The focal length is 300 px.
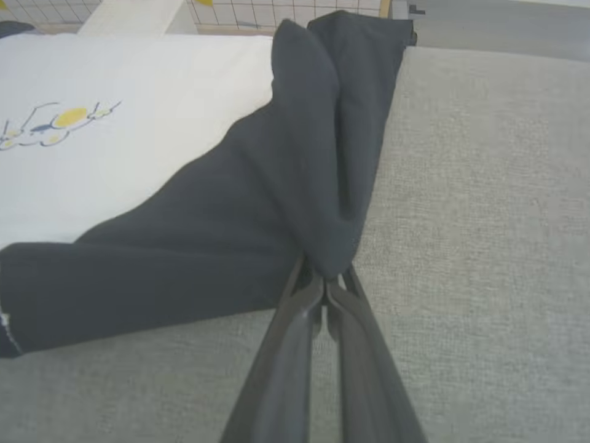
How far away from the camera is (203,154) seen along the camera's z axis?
193 mm

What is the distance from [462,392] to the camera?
0.14m

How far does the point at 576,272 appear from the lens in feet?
0.52

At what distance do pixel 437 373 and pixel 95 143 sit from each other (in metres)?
0.25

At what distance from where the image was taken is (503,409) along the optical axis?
0.438ft

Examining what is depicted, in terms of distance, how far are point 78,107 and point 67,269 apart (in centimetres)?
14.2

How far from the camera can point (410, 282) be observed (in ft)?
0.52

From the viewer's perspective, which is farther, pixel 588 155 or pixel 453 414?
pixel 588 155

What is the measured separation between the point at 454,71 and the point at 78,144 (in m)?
0.28

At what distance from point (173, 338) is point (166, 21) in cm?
72.2

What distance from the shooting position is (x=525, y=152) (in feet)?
0.63

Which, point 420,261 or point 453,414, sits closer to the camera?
point 453,414

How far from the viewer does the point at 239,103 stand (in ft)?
0.72

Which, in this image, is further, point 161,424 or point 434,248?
point 434,248

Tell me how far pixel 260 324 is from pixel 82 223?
121 mm

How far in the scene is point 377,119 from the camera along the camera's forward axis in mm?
192

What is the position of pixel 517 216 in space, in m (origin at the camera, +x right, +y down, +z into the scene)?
(0.133, -0.003, 0.172)

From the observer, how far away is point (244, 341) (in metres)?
0.15

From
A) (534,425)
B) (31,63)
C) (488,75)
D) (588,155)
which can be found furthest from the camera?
(31,63)

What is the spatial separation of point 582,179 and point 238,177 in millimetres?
218

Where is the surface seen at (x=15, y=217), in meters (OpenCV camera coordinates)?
(-0.165, -0.002, 0.182)

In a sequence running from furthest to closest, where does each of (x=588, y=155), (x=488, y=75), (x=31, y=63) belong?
(x=31, y=63) > (x=488, y=75) > (x=588, y=155)

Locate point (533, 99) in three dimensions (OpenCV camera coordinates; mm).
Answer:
(179, -92, 214)
